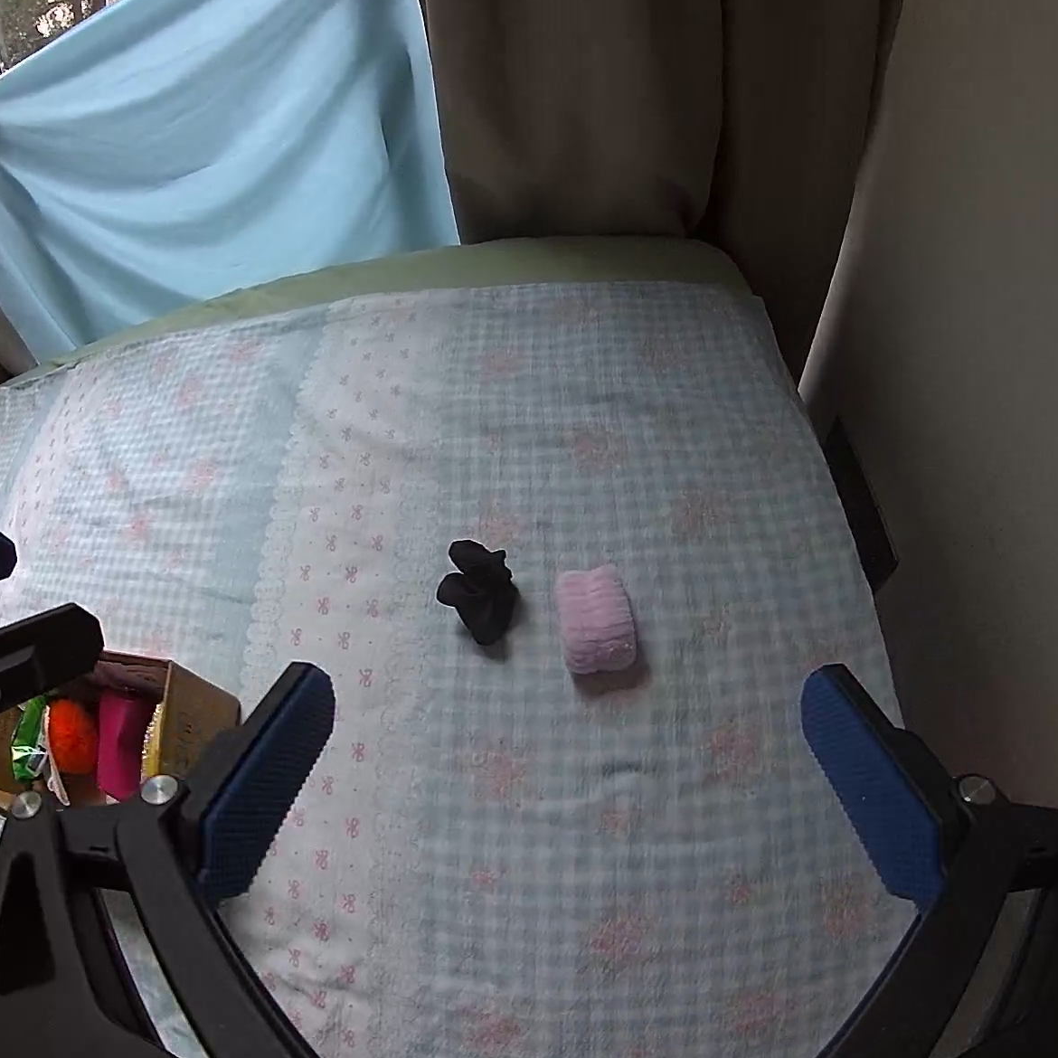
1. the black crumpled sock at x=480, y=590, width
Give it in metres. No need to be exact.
Approximately 0.06 m.
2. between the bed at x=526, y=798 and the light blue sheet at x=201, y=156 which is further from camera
The light blue sheet.
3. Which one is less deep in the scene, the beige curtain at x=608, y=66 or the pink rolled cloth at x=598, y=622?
The pink rolled cloth.
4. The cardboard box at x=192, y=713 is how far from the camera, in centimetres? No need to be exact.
Approximately 33 cm.
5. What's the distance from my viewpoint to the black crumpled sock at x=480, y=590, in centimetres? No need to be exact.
Approximately 41 cm.
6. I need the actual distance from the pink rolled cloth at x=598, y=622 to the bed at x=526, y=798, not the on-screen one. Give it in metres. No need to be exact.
Approximately 0.14 m.
